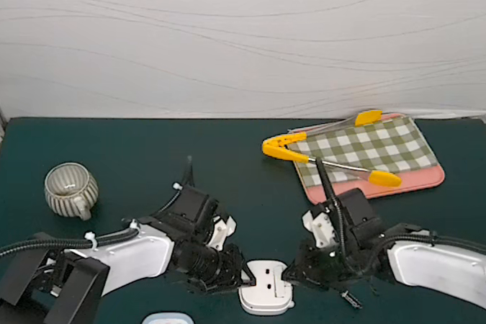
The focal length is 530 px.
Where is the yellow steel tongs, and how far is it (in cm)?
(274, 146), 115.3 cm
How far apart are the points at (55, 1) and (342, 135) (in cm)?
66.7
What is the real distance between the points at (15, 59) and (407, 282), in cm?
91.2
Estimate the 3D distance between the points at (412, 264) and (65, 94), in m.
0.864
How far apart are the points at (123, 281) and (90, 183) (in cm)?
45.5
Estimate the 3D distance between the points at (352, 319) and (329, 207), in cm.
27.0
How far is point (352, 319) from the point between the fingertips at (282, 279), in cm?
14.6
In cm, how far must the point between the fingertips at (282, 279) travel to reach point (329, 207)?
20.8
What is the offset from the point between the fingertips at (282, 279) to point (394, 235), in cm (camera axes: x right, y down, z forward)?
13.0, -10.5, -21.8
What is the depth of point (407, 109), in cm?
126.3
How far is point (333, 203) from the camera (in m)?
0.781
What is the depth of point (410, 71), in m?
1.188
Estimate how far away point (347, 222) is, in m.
0.770
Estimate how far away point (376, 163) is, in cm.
115.6
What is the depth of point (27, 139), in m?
1.213
